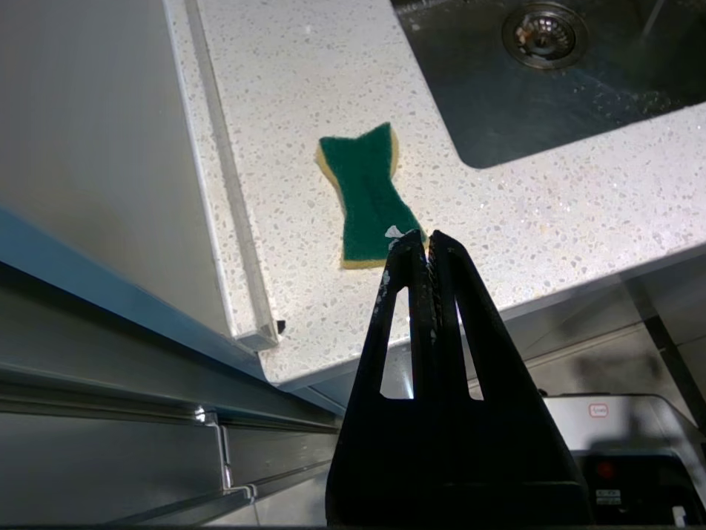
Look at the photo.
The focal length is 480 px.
### What's the camera depth reading for point <64, 408>?
A: 0.19m B: 0.41m C: 0.87m
A: 0.19m

### Judging from the image, how far is the sponge at pixel <365, 194> from point <510, 18>?
A: 0.81m B: 0.50m
B: 0.50m

### Estimate depth: point <213, 292>.
A: 0.13m B: 0.27m
B: 0.27m

### Quick one: how much further out is point <389, 47> than the sponge at pixel <365, 194>?
A: 0.05m B: 0.04m
A: 0.05m

### Of point <188, 115> and point <99, 379>, which one is farther from the camera?
A: point <99, 379> B: point <188, 115>
B: point <188, 115>

### Which is farther away in this picture, point <510, 18> or point <661, 266>?
A: point <661, 266> B: point <510, 18>
B: point <510, 18>

